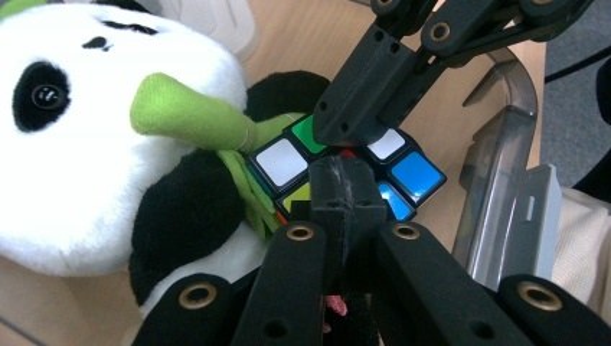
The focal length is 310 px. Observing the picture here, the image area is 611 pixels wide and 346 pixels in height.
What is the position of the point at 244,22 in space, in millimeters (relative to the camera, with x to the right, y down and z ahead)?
(-62, -153, 316)

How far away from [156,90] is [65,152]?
0.162 ft

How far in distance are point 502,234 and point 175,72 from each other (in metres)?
0.14

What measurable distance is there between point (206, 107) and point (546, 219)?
13.0cm

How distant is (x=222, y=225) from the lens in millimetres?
120

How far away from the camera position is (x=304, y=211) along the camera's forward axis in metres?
0.09

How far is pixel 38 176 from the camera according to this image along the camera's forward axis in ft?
0.36

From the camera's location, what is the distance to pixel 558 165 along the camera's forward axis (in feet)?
3.03

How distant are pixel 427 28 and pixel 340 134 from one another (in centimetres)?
4.1

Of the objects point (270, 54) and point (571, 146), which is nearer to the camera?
point (270, 54)

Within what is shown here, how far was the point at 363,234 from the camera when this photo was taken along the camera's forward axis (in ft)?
0.25

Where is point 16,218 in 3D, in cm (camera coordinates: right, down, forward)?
(-10.0, 1.6, 10.7)

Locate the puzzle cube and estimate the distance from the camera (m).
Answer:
(283, 162), 0.106 m

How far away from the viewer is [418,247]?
6.7 centimetres

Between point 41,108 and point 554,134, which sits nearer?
point 41,108

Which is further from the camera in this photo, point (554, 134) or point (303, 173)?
point (554, 134)

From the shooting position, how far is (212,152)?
0.12 meters

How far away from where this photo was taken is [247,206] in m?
0.11
